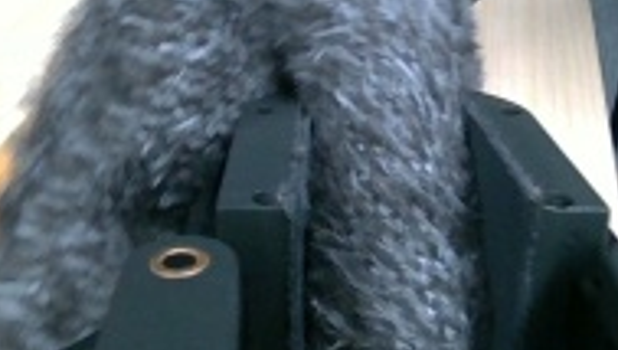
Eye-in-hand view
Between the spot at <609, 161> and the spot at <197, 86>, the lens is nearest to the spot at <197, 86>.
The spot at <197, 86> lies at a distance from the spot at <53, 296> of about 3.3cm.
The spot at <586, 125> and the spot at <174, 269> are 25.5cm apart.
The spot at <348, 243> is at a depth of 8.9cm.
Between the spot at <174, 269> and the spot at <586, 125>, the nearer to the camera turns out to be the spot at <174, 269>.
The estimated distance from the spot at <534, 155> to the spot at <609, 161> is 21.6cm.
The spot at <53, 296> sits 9.3cm from the camera.
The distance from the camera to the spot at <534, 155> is 8.4cm.
